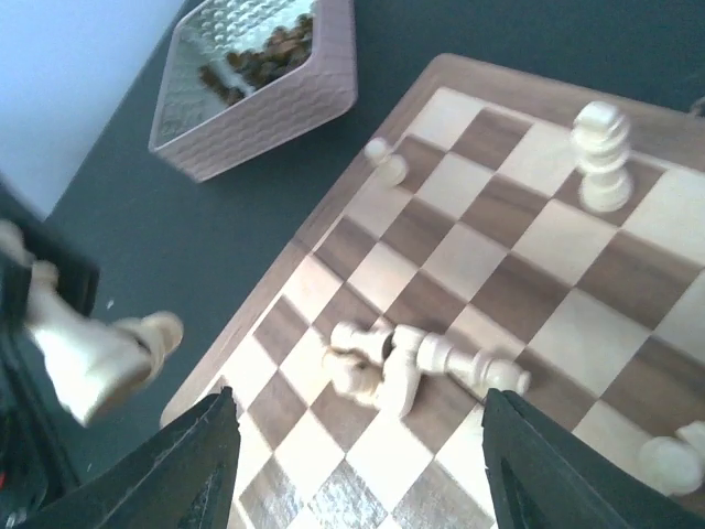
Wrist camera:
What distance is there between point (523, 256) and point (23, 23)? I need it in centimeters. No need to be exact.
I get 66 centimeters.

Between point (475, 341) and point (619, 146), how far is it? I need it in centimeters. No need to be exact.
It comes to 9 centimeters.

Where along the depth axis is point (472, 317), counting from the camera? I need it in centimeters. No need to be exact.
About 19 centimeters.

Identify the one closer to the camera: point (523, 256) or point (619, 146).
Point (619, 146) is closer to the camera.

